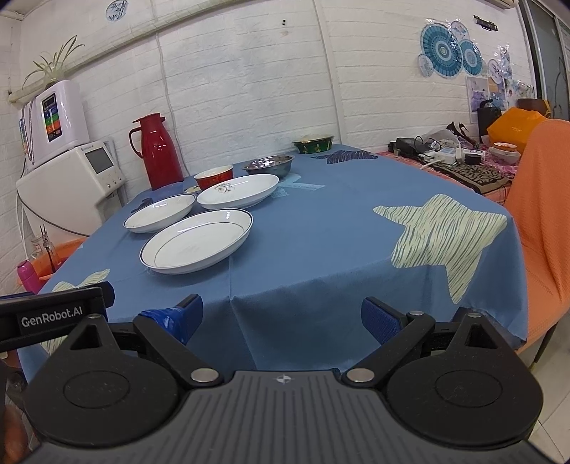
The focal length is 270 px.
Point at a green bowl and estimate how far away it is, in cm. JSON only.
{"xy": [319, 144], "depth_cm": 93.5}
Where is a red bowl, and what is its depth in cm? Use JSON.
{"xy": [208, 177], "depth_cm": 62.4}
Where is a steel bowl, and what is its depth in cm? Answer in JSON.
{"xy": [278, 165], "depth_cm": 63.4}
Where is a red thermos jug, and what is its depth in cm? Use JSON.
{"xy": [159, 157], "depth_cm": 89.3}
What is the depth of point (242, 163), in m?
1.05
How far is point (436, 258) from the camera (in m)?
0.29
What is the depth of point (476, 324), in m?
0.07
